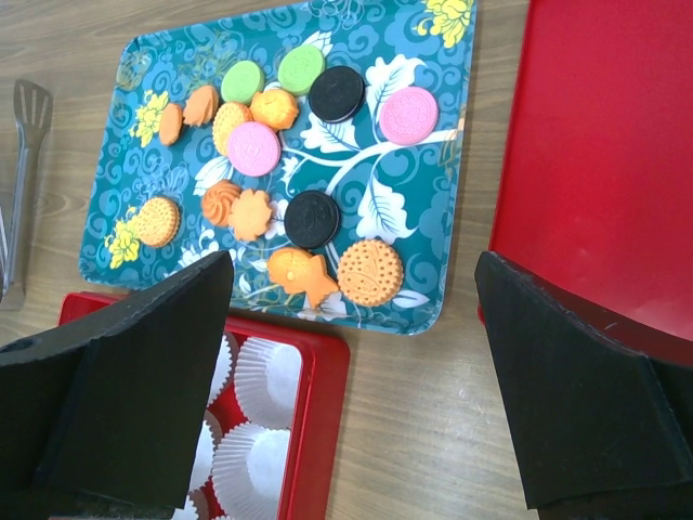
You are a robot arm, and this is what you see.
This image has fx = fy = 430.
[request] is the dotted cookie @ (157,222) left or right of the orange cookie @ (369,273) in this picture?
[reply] Left.
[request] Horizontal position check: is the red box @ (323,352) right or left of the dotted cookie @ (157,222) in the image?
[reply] Right.
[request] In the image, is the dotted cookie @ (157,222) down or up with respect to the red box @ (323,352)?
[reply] Up.
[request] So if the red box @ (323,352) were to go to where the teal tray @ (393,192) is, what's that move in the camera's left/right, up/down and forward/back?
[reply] 0.049 meters to the right, then 0.110 meters up, then 0.039 meters forward.
